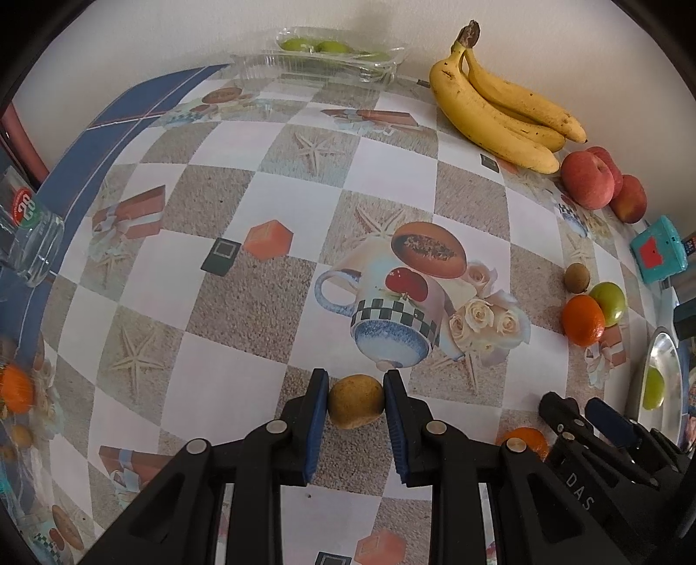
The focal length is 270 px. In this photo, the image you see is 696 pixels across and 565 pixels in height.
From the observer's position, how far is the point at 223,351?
0.438 feet

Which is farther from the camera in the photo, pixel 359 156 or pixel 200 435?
pixel 359 156

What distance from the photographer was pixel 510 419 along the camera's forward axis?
13.7 centimetres

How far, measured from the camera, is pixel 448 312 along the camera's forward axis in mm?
154

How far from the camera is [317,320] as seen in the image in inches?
5.70

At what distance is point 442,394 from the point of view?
13.9 centimetres

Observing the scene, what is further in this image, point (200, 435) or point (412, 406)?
point (200, 435)

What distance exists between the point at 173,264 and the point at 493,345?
0.212 metres

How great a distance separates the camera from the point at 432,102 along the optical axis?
9.36 inches

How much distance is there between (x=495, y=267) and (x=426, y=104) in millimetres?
214

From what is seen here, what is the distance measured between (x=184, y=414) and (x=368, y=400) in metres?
0.104

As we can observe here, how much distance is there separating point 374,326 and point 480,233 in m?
0.108

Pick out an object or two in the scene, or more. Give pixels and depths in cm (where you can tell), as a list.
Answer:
- small yellow-brown fruit (356, 401): 10.2 cm
- clear tray (322, 61)

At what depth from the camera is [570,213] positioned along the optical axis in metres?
0.203

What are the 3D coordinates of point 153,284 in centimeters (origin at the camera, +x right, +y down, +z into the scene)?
(-13.0, -1.4, 13.9)

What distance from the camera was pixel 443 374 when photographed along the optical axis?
5.62 inches

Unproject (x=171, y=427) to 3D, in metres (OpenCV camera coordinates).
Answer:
(-0.103, 0.070, 0.115)

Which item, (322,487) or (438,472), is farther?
(322,487)
